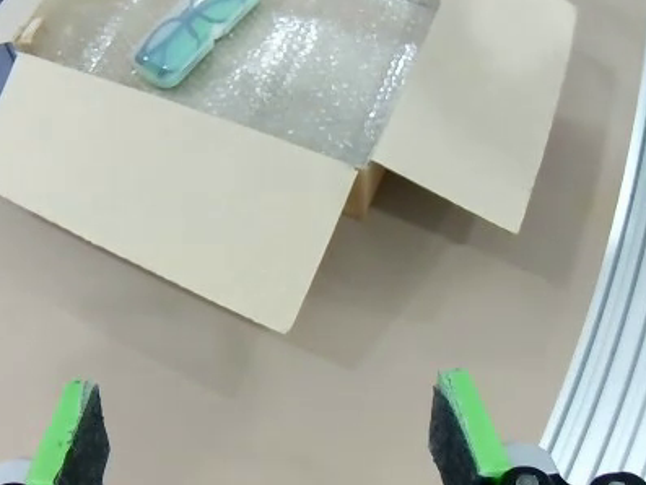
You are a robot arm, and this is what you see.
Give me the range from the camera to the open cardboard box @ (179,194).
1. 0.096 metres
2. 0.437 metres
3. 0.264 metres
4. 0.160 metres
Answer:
2
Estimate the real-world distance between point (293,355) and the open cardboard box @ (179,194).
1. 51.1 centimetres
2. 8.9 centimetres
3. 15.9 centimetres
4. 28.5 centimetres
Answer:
3
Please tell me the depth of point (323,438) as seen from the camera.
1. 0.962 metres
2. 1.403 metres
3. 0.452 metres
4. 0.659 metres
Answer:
3
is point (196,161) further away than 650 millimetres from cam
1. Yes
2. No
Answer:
2
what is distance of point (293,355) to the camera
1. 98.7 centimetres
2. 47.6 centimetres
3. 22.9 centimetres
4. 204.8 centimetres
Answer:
2
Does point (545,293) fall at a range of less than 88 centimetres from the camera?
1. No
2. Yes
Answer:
2
